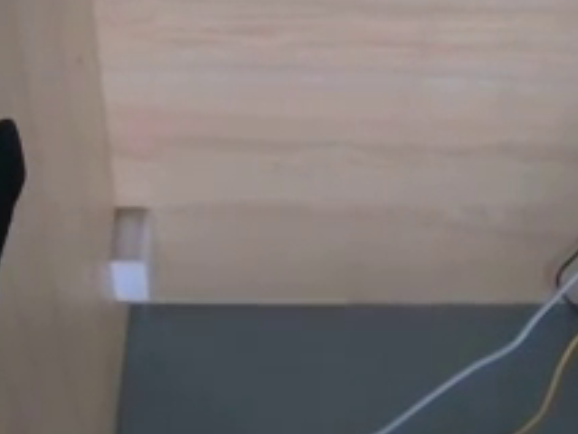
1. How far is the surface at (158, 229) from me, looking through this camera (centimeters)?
110.8 cm
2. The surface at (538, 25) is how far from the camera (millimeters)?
902 mm
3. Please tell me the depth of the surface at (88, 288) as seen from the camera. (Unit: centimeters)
87.5 cm
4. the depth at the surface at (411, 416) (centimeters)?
115.5 cm
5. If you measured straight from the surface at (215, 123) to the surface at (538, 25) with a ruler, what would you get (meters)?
0.349 m
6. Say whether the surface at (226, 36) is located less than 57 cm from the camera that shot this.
No
